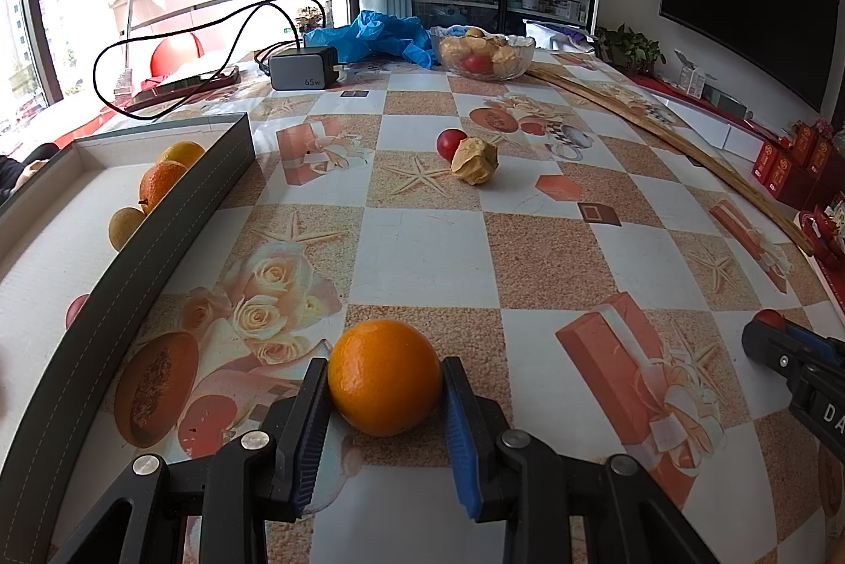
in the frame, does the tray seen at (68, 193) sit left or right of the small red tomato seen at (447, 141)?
left

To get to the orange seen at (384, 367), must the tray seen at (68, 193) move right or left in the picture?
right

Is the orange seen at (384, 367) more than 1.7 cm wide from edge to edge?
yes

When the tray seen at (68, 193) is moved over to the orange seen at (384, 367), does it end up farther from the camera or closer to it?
closer

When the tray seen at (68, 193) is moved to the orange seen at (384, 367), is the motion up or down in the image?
down

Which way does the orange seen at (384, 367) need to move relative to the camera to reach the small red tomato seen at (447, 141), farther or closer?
farther

